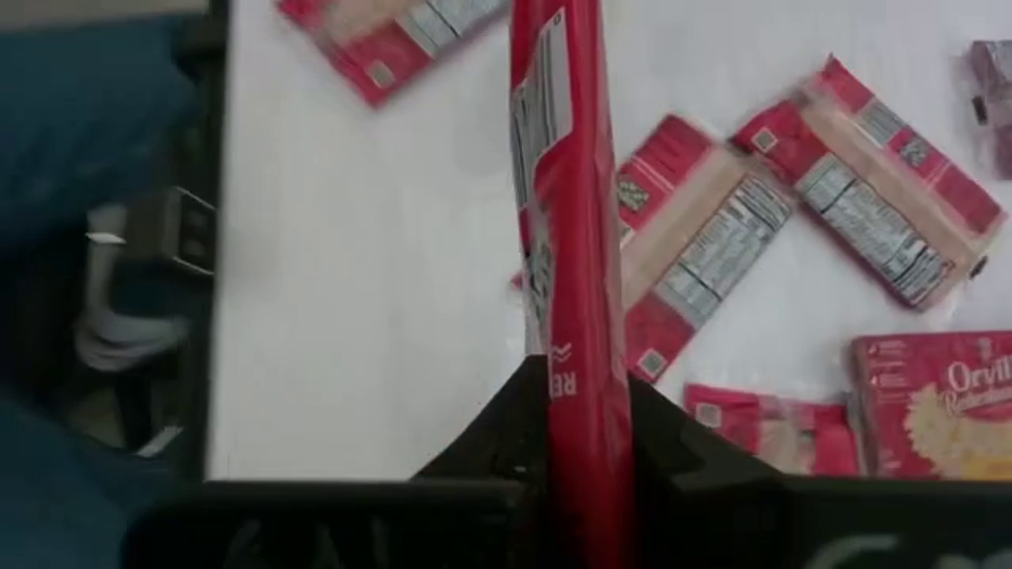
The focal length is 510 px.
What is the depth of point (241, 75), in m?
0.340
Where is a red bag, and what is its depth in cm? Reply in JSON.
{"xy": [563, 155], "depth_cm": 8.1}
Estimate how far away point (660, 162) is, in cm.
32.9
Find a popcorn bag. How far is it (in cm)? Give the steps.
Location: (911, 215)
Endpoints: (790, 99), (972, 275)
Size in pixels = sqrt((972 - 790)**2 + (275 - 99)**2) = 253 px
True size ~ 16.3 cm
Depth = focal length * true size / size in pixels = 510 * 16.3 / 253 = 32.9 cm
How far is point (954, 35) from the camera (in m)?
0.379
